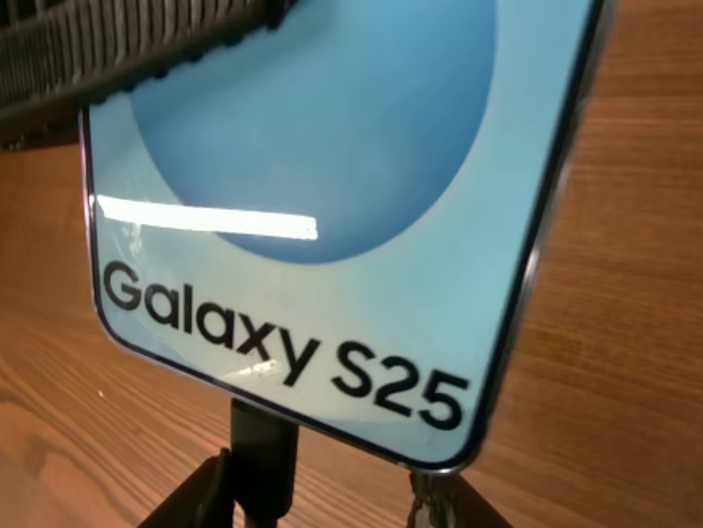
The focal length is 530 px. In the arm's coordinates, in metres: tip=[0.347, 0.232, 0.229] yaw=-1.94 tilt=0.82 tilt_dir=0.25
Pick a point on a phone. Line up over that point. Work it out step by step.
Phone: at (333, 192)
Going straight down, the gripper lands at: (554, 426)
Offset right in the picture ≈ 0.020 m (measured parallel to the ground, though from here the point appears left of the landing spot)
Offset up in the picture ≈ 0.040 m
Picture right, in the arm's axes = (cos(yaw), sin(yaw)) = (cos(-1.94), sin(-1.94)) = (-0.361, -0.933)
Picture up, in the arm's axes = (-sin(yaw), cos(yaw)) = (0.933, -0.361)
Move = offset right · picture right + offset up · picture up = 0.020 · (-0.361, -0.933) + 0.040 · (0.933, -0.361) = (0.030, -0.033) m
New position = tip + move = (0.347, 0.232) + (0.030, -0.033) = (0.377, 0.199) m
Distance to move = √(0.030² + (-0.033)²) = 0.045 m
Lined up already (within 0.02 m)? 0.045 ≥ 0.02, so no
